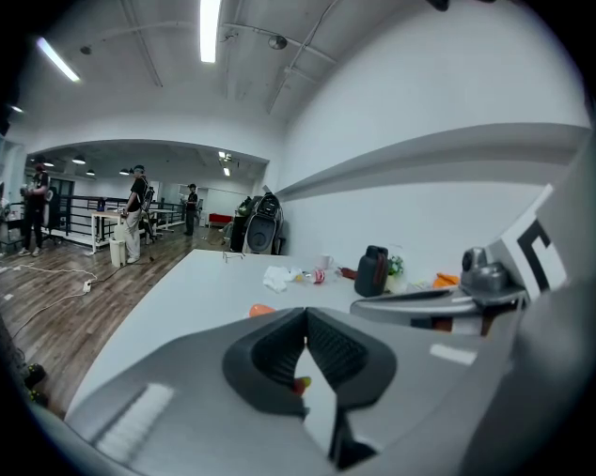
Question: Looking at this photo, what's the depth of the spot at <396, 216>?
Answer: Looks like 0.657m.

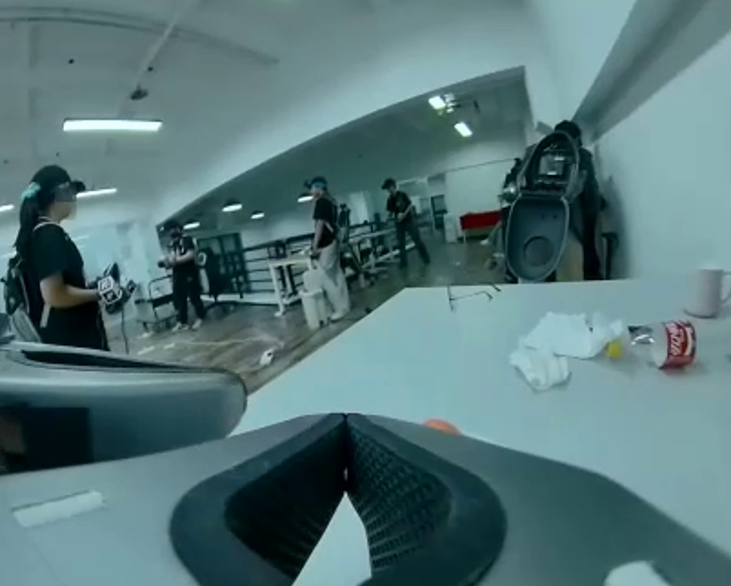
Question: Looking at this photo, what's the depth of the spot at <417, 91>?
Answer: Looks like 1.910m.

